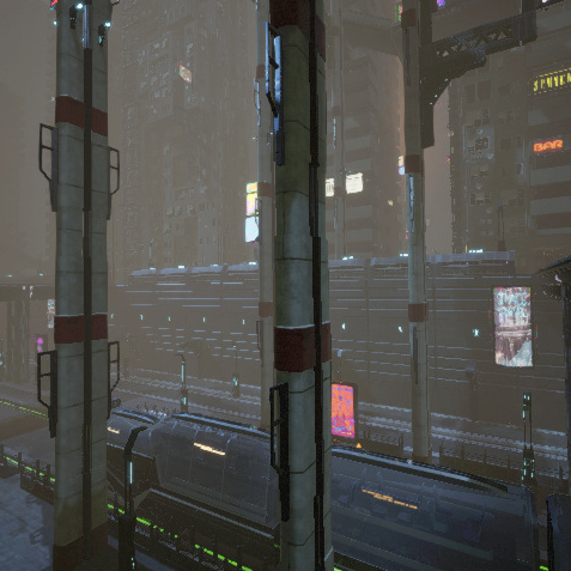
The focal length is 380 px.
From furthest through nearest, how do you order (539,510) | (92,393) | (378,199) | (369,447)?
(378,199) → (369,447) → (539,510) → (92,393)

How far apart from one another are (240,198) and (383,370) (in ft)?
149

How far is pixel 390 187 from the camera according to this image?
191 ft

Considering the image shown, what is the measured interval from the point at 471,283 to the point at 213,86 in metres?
54.7

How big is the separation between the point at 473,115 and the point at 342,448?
42357mm

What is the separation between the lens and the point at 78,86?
1538cm

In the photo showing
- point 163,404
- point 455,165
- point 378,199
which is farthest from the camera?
point 378,199

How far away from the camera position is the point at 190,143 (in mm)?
64660

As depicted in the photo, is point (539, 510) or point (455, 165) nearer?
point (539, 510)

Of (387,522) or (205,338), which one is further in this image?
(205,338)

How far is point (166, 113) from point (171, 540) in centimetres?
6717

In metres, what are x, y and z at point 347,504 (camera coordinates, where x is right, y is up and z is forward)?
(2.16, -7.77, 14.02)

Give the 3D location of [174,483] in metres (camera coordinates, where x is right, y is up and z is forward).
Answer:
(-5.34, -9.36, 18.17)

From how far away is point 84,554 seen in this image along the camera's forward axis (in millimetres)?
15606

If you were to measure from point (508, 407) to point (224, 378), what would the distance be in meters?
29.1

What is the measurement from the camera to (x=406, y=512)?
46.8ft

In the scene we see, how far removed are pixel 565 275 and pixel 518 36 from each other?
564 inches

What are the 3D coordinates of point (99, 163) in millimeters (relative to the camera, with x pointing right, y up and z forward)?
(-8219, 5406, 16269)

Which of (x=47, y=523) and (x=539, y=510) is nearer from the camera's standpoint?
(x=47, y=523)

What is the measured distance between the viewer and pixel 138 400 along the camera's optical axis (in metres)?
38.4

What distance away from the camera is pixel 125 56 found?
241 ft

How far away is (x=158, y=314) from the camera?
171ft

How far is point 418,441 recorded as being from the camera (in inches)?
926
